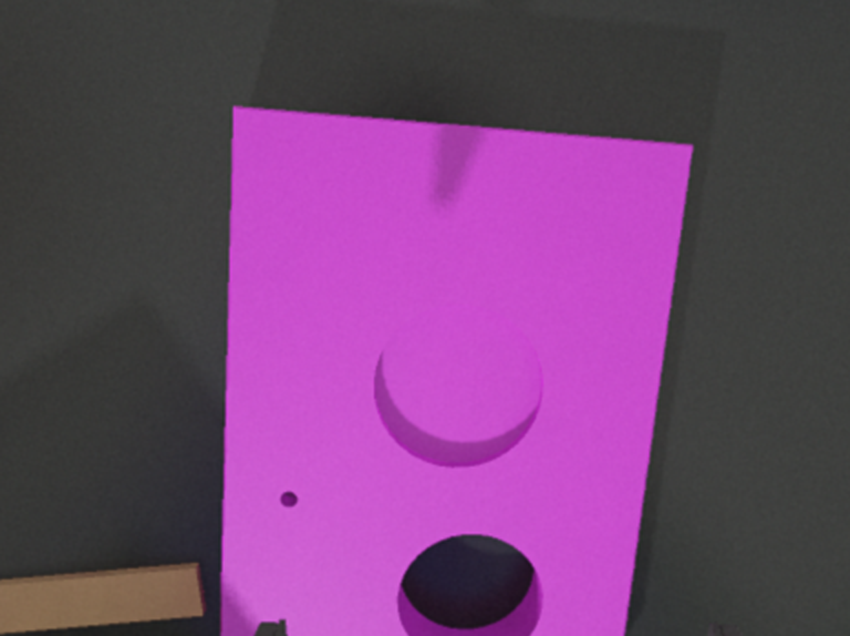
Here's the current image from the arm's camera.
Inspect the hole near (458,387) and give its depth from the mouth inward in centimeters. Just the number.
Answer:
0.4
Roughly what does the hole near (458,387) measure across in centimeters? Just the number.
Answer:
4.2
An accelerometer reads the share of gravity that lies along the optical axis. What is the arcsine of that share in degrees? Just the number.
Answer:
79
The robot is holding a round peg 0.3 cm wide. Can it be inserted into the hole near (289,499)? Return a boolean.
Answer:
True
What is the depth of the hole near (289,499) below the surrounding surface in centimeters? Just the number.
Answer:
0.6
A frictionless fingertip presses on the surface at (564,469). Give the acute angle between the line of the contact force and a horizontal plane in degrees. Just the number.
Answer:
90
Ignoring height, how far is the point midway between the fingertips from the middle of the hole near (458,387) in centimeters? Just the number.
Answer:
3.5
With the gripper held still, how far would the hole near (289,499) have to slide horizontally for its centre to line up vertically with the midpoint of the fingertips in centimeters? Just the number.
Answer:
4.8
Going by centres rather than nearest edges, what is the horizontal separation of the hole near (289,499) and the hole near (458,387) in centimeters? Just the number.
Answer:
5.2
